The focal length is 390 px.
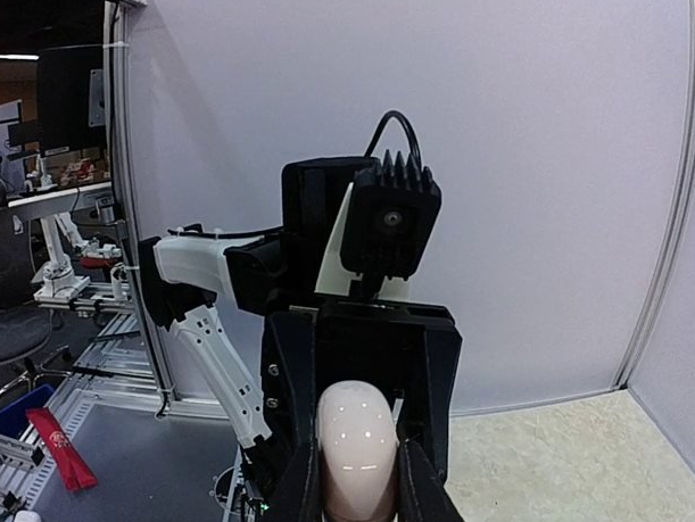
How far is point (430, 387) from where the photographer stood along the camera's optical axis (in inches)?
6.20

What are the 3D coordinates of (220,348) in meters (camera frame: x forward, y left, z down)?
(0.478, 0.165, 0.113)

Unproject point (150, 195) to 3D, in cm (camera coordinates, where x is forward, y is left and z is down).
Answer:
(55.5, 31.1, -10.4)

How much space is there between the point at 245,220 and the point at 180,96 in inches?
8.47

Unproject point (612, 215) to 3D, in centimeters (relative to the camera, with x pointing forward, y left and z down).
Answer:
(59.4, -48.5, -8.3)

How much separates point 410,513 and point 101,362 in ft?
3.115

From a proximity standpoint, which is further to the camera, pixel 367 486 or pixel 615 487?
pixel 615 487

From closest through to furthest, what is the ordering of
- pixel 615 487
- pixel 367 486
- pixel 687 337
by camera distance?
1. pixel 367 486
2. pixel 615 487
3. pixel 687 337

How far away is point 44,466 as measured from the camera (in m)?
0.479

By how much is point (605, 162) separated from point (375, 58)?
1.405 ft

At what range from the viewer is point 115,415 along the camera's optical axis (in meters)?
0.632

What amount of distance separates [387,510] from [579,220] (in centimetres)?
66.5

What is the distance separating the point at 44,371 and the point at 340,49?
214.6cm

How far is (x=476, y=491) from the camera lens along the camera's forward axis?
1.704ft

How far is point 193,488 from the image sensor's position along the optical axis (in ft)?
1.677

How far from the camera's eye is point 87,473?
0.481 m

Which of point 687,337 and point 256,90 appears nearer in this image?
point 256,90

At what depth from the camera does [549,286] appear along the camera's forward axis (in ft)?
2.104

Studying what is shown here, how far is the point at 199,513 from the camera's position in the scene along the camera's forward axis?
0.468 m

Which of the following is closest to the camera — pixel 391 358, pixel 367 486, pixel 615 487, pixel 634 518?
pixel 367 486

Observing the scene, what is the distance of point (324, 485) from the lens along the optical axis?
0.266 feet

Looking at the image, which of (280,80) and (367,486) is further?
(280,80)

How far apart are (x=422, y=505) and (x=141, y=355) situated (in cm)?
92.9
